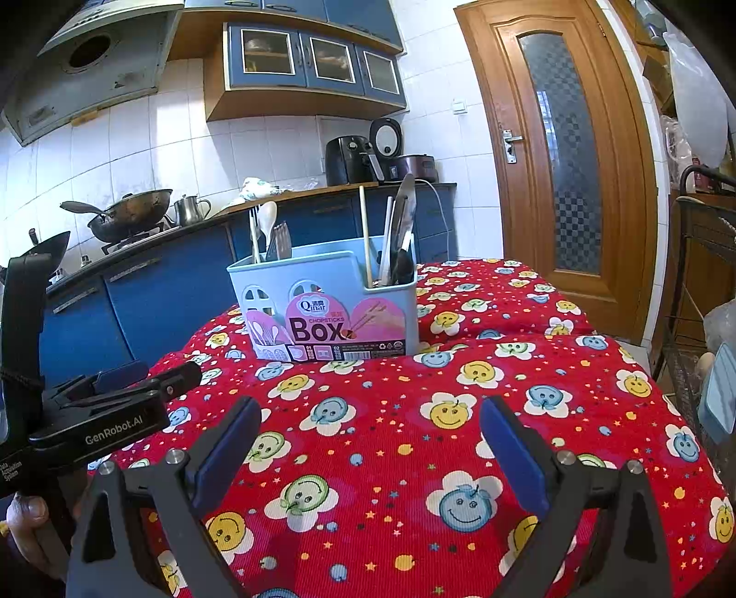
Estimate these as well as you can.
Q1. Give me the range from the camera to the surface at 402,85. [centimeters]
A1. approx. 128.3 centimeters

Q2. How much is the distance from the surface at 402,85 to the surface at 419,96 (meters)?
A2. approx. 0.149 meters

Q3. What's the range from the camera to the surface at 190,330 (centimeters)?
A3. approx. 65.5 centimeters

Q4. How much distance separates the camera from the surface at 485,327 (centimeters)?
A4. approx. 29.8 centimeters

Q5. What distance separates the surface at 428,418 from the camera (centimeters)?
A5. approx. 17.9 centimeters

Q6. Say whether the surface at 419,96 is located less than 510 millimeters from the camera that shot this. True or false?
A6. false

